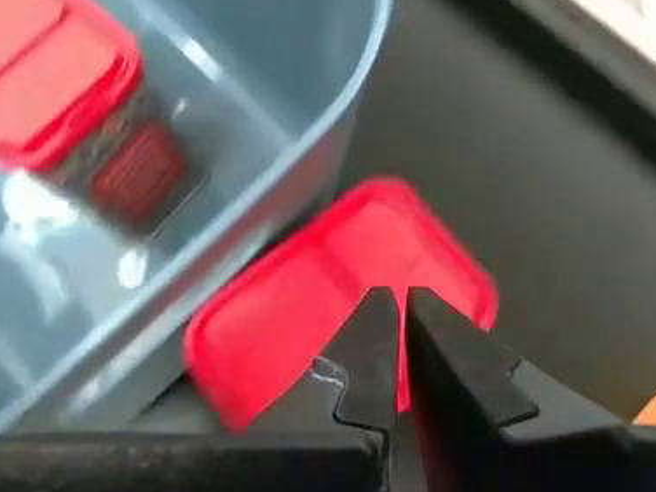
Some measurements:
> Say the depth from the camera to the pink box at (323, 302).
0.129 meters.
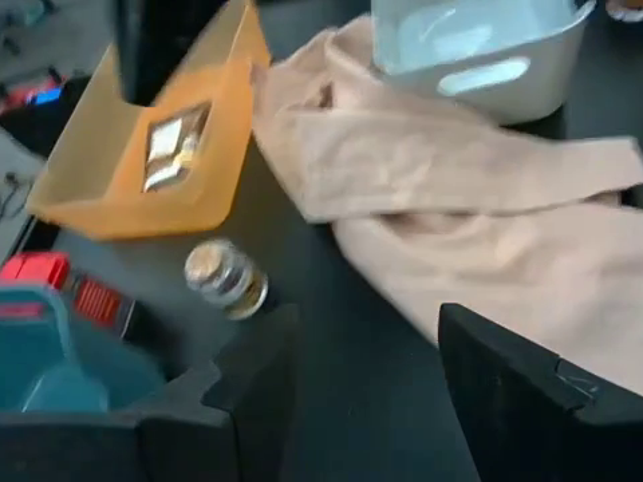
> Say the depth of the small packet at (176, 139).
0.463 meters.
